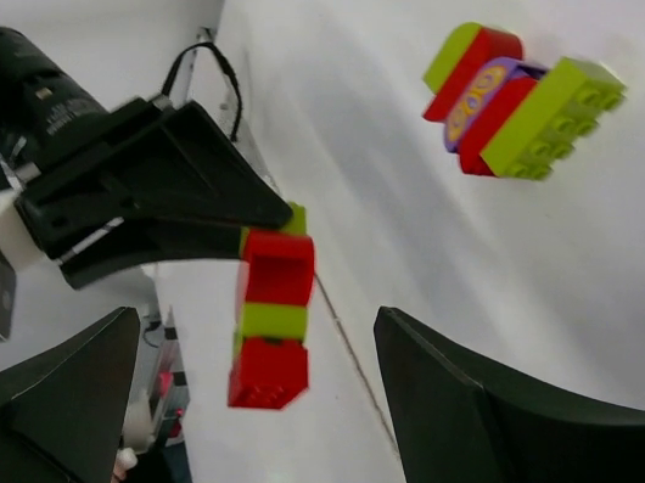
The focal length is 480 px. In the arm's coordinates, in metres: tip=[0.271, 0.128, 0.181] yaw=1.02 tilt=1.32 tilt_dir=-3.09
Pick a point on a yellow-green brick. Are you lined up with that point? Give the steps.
Yellow-green brick: at (562, 108)
Spot straight below the gripper: (624, 305)
Offset right in the image ≈ -0.006 m
Offset up in the image ≈ 0.096 m
Image right, in the arm's axes = (cos(yaw), sin(yaw)) = (cos(1.02), sin(1.02)) = (0.523, 0.852)
Image up, in the arm's axes = (-sin(yaw), cos(yaw)) = (-0.852, 0.523)
Move = offset right × image right + offset up × image up = -0.006 × (0.523, 0.852) + 0.096 × (-0.852, 0.523) = (-0.085, 0.045) m
Target = tip + move = (0.271, 0.128) + (-0.085, 0.045) = (0.186, 0.173) m
Distance to move = √((-0.085)² + 0.045²) = 0.096 m
Lined up (within 0.02 m)? 0.096 ≥ 0.02, so no
